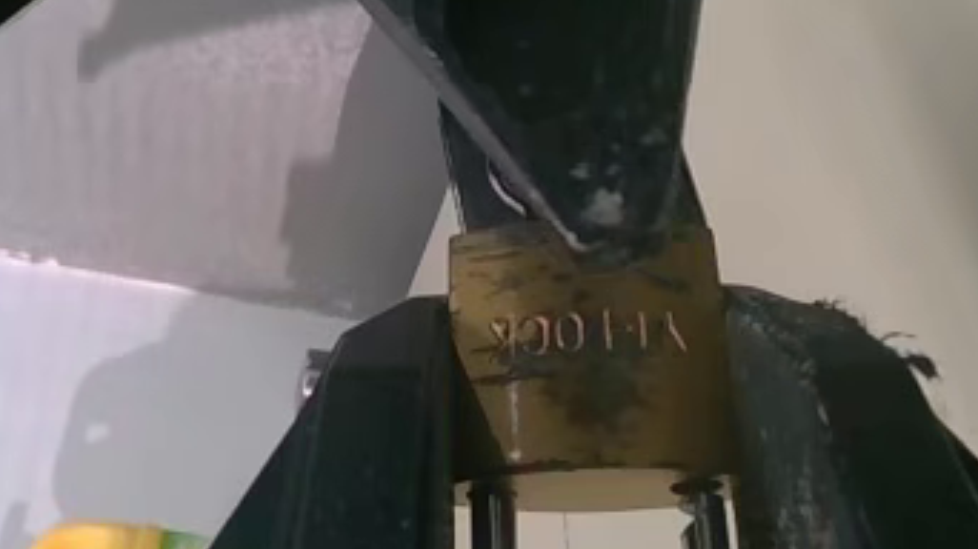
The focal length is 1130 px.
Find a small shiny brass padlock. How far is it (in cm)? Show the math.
Pixel: (593, 364)
Edges: (466, 370), (727, 361)
Size in the image = sqrt((727 - 466)^2 + (370 - 361)^2) = 261 px
Real size: about 2.0 cm
Distance = focal length * real size / size in the image = 1130 * 2.0 / 261 = 8.7 cm
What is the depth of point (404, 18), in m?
0.076
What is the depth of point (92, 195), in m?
0.760
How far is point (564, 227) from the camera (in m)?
0.091
